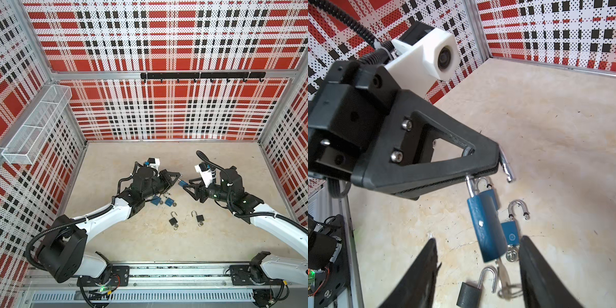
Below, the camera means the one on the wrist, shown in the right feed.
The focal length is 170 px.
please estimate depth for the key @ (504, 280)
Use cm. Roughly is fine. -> 25 centimetres
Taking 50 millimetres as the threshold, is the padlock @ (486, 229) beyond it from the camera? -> Yes
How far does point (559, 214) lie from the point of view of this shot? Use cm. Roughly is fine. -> 28 centimetres
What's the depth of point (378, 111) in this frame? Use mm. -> 119 millimetres
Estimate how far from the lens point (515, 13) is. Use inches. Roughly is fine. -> 22 inches
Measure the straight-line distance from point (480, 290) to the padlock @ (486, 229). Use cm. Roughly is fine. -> 23 centimetres
